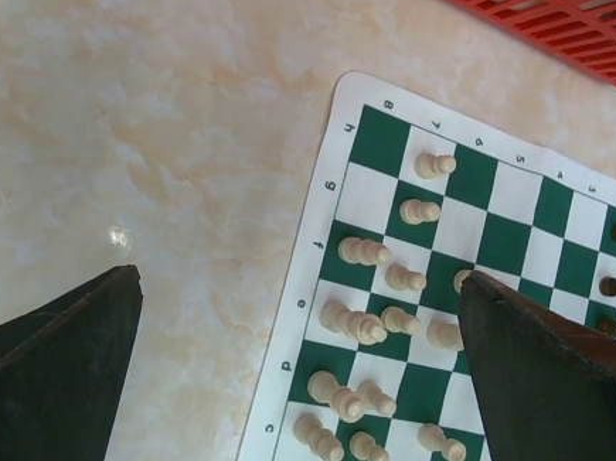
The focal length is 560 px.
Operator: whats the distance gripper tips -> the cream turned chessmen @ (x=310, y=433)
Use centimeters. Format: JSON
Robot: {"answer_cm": 20.0}
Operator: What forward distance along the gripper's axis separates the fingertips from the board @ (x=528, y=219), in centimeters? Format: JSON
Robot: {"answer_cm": 17.0}
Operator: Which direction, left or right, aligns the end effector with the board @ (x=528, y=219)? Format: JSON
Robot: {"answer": "right"}
